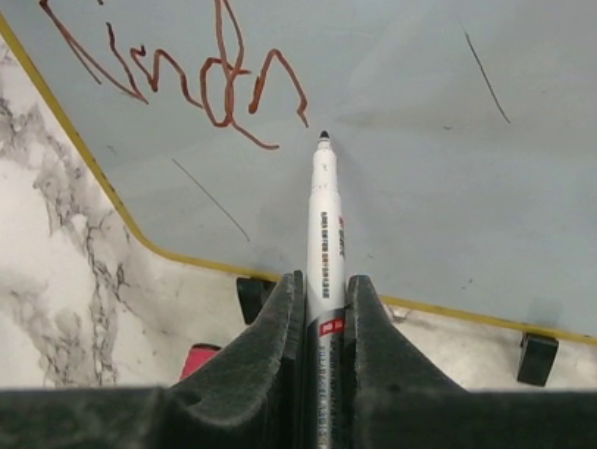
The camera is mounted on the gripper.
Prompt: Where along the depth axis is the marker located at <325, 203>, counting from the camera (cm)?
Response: 16.2 cm

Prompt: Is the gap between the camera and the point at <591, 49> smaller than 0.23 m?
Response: yes

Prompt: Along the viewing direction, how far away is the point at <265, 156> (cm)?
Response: 23.0 cm

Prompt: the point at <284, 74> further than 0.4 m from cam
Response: no

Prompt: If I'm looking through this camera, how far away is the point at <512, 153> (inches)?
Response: 7.2 in

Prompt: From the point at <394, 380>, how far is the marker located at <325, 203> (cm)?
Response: 8.4 cm

